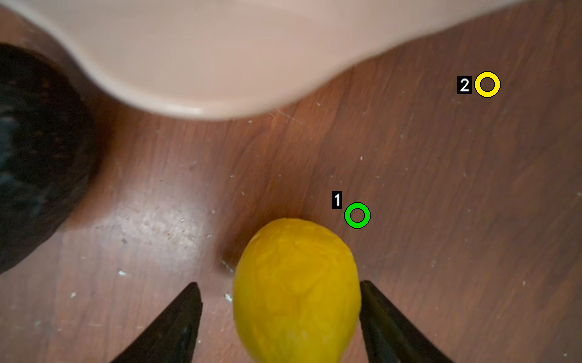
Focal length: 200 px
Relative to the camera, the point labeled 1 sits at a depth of 0.11 m.
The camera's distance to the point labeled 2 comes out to 0.10 m.
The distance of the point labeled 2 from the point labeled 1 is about 0.09 m.
